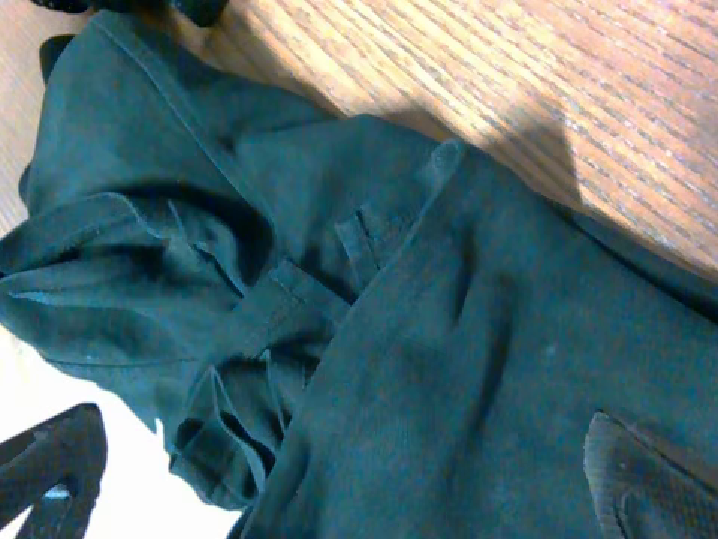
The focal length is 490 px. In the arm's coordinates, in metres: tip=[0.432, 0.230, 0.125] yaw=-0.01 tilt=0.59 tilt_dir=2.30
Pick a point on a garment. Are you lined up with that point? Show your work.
Garment: at (284, 267)
Spot straight below the gripper: (460, 351)
Offset right in the picture ≈ -0.072 m
Offset up in the picture ≈ 0.033 m
Picture right, in the arm's axes = (cos(yaw), sin(yaw)) = (cos(-0.01), sin(-0.01)) = (1.000, -0.010)
Picture up, in the arm's axes = (-sin(yaw), cos(yaw)) = (0.010, 1.000)
Move = offset right × picture right + offset up × picture up = -0.072 × (1.000, -0.010) + 0.033 × (0.010, 1.000) = (-0.072, 0.034) m
New position = tip + move = (0.432, 0.230) + (-0.072, 0.034) = (0.360, 0.264) m
Distance to move = √((-0.072)² + 0.034²) = 0.080 m
Lined up (within 0.02 m)? 0.080 ≥ 0.02, so no
